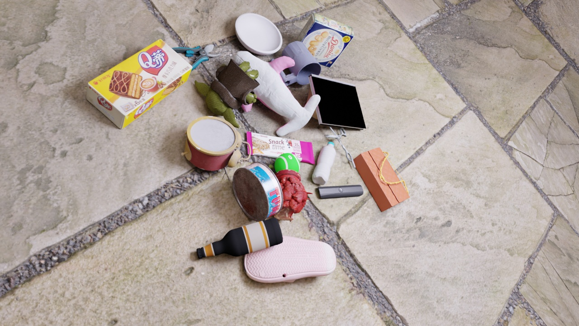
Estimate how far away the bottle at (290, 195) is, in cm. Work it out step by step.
Edges: (290, 169), (290, 221)
Real span across the view ~ 12.5 cm
Apparent span = 221 - 169 = 52 px
Focal length ~ 420 px
Depth = focal length * real span / apparent span = 420 * 12.5 / 52 = 101.0 cm
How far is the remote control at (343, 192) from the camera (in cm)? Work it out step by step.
Edges: (318, 193), (363, 190)
Real span across the view ~ 12.4 cm
Apparent span = sqrt((363 - 318)**2 + (193 - 190)**2) = 45 px
Depth = focal length * real span / apparent span = 420 * 12.4 / 45 = 115.7 cm
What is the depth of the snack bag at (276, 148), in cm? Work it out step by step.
Edges: (247, 142), (313, 153)
Real span across the view ~ 17.9 cm
Apparent span = sqrt((313 - 247)**2 + (153 - 142)**2) = 67 px
Depth = focal length * real span / apparent span = 420 * 17.9 / 67 = 112.2 cm
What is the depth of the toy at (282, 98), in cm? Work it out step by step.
Edges: (245, 51), (293, 132)
Real span across the view ~ 25.9 cm
Apparent span = sqrt((293 - 245)**2 + (132 - 51)**2) = 94 px
Depth = focal length * real span / apparent span = 420 * 25.9 / 94 = 115.7 cm
